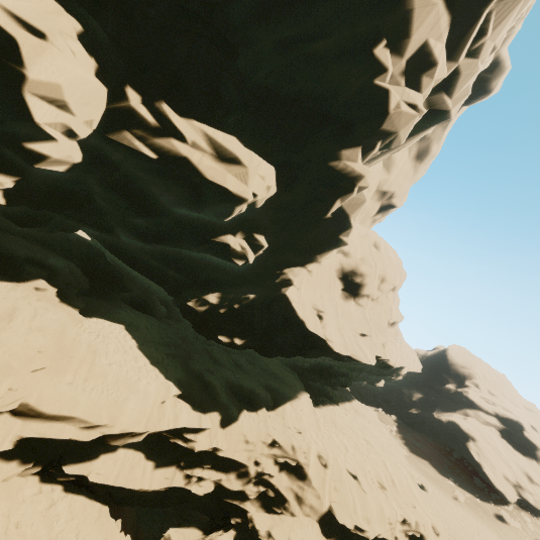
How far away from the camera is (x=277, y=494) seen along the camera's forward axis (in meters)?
17.3

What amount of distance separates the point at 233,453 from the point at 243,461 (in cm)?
87

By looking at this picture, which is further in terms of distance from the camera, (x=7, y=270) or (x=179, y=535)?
(x=179, y=535)

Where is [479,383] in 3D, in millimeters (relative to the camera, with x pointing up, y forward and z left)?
(-22846, 69693, -42670)

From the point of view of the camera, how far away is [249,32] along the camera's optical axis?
13.4 m

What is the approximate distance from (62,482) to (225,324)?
30.0ft

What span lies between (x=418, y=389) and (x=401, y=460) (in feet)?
153

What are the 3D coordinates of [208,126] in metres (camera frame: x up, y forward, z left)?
(5.97, 13.00, 2.57)

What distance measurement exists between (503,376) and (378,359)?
74.3 m

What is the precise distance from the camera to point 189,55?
1225 cm

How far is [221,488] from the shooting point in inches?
639

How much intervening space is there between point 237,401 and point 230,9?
19.0 metres

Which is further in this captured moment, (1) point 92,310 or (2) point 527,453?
(2) point 527,453

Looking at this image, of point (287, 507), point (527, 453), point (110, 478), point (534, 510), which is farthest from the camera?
point (527, 453)

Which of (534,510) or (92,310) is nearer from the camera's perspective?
(92,310)

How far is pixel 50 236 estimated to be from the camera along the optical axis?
17.6 m

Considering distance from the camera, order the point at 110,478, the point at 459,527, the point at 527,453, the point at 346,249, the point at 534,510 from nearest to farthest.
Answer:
1. the point at 110,478
2. the point at 346,249
3. the point at 459,527
4. the point at 534,510
5. the point at 527,453

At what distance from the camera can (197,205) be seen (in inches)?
532

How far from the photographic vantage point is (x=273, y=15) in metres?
12.7

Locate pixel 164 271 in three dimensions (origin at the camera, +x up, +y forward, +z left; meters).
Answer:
(-0.02, 20.94, 7.01)

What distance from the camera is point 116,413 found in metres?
11.9

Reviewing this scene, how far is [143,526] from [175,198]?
17.3 m

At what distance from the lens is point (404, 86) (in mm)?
15747
